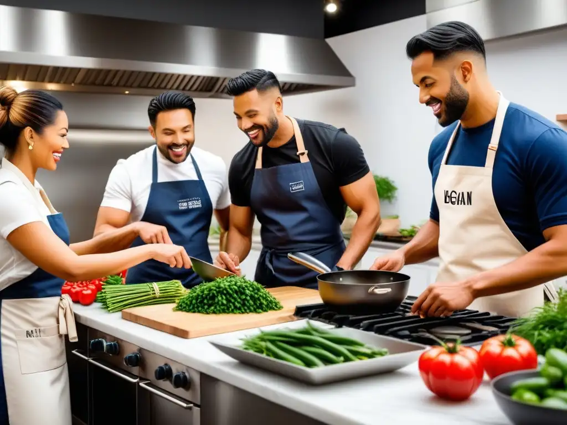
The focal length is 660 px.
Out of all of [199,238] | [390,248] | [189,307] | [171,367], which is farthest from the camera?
[390,248]

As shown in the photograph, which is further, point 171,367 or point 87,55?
point 87,55

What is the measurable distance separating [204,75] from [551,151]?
2837mm

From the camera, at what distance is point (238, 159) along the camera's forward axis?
309cm

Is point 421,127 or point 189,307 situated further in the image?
point 421,127

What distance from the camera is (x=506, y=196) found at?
209cm

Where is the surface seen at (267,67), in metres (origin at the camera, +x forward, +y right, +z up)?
(4.67, -0.11, 1.02)

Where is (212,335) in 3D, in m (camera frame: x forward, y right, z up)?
(2.02, -0.21, -0.37)

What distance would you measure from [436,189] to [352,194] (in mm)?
666

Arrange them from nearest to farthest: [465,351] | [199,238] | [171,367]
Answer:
1. [465,351]
2. [171,367]
3. [199,238]

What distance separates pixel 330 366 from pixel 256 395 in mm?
247

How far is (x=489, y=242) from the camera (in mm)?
2145

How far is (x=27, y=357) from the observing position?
82.8 inches

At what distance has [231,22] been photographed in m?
5.20

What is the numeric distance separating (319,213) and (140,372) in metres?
1.18

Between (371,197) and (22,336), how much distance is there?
157 cm

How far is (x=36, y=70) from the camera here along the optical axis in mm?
4121

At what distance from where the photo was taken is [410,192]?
524cm

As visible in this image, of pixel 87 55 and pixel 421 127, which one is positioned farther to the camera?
pixel 421 127

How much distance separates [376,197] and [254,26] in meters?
2.79

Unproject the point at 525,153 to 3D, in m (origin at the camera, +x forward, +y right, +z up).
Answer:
(2.04, 0.74, 0.18)

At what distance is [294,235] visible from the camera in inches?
116

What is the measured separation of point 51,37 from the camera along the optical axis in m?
3.89
